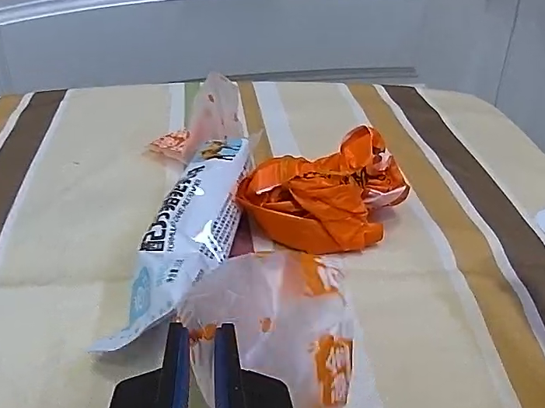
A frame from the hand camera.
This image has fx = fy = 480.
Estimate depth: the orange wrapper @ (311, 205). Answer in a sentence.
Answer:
The orange wrapper @ (311, 205) lies at roughly 20.5 cm from the camera.
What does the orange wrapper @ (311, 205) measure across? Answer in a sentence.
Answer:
From the image, the width of the orange wrapper @ (311, 205) is estimated at 4.3 cm.
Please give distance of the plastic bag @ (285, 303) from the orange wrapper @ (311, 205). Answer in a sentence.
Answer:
Between the plastic bag @ (285, 303) and the orange wrapper @ (311, 205), the distance is 7.8 cm.
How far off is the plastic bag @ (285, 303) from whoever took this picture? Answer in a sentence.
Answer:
The depth of the plastic bag @ (285, 303) is 13.8 cm.
